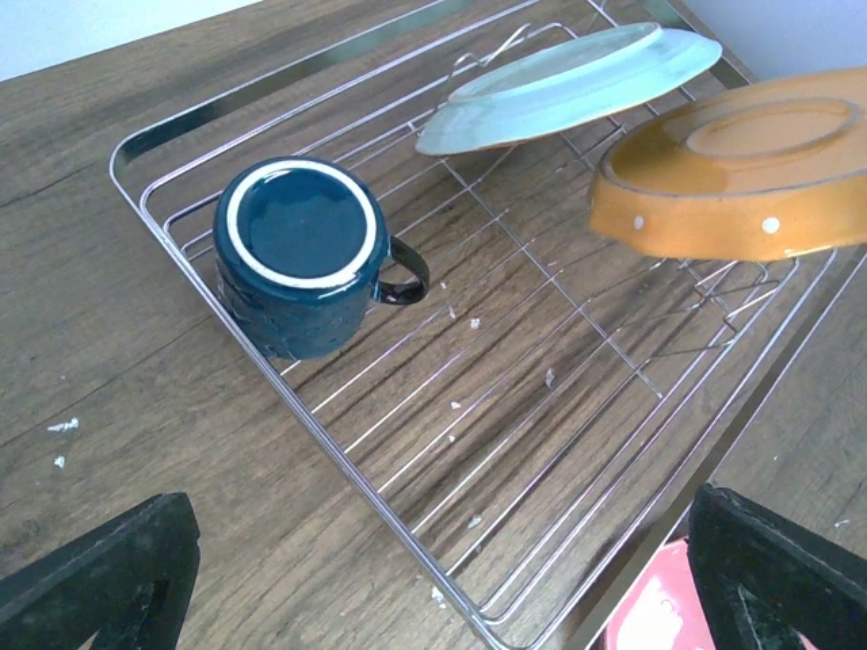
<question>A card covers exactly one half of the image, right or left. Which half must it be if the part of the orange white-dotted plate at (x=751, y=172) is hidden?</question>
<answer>Right.</answer>
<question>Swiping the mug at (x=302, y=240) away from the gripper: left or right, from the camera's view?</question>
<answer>Left.</answer>
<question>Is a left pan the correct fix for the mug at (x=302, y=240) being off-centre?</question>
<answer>Yes.</answer>
